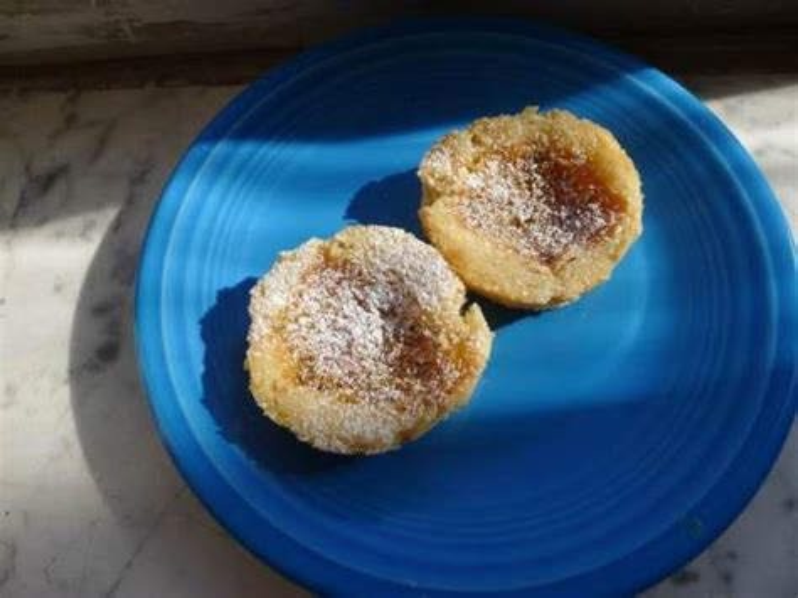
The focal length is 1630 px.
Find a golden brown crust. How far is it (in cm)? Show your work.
Location: (362, 341)
Endpoints: (248, 354), (487, 327)
Apparent span = √((487 - 248)² + (354 - 327)²) = 241 px
Physical span ≈ 6.8 cm
Depth = focal length · physical span / apparent span = 1630 · 6.8 / 241 = 46.0 cm
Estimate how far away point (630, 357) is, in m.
0.474
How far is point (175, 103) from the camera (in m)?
0.549
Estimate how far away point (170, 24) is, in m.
0.540
